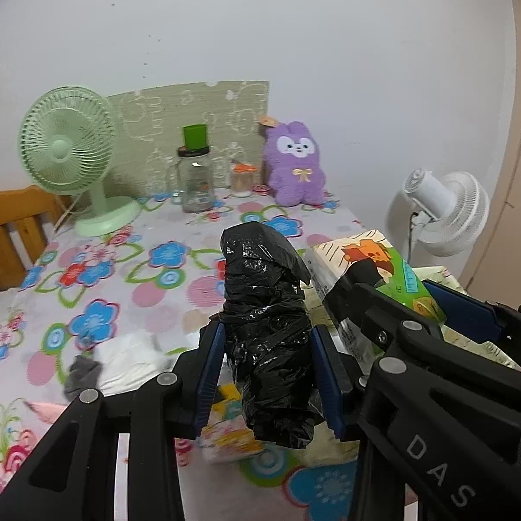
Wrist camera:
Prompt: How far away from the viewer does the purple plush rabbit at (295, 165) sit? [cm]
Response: 57 centimetres.

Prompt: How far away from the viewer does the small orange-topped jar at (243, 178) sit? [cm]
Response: 59 centimetres.

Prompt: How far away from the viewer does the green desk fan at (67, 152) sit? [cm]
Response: 34 centimetres.

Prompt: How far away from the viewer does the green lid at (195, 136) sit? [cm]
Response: 48 centimetres.

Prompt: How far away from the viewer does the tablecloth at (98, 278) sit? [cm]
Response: 38 centimetres.

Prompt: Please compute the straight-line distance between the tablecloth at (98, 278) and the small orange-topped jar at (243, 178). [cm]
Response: 38 centimetres.

